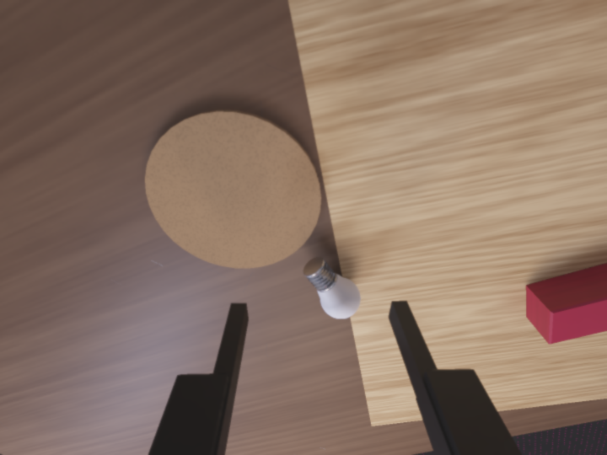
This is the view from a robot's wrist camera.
shallower of the coaster near (233, 189) and the block near (569, 304): the coaster
real distance the bulb near (333, 289) to the coaster near (233, 189): 7.4 cm
viewer distance to the bulb near (333, 289): 15.8 cm
